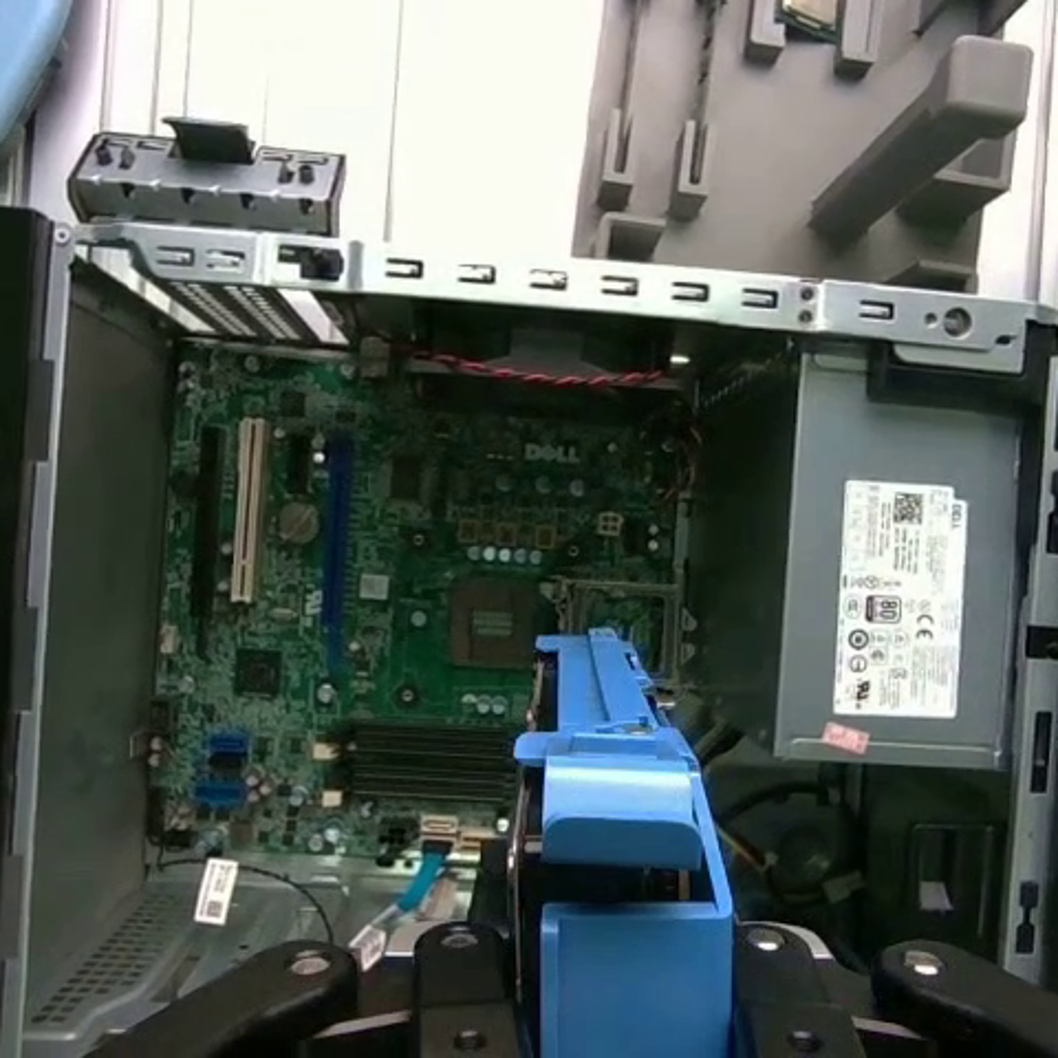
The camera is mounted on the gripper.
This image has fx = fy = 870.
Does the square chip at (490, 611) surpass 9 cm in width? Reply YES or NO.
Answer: NO
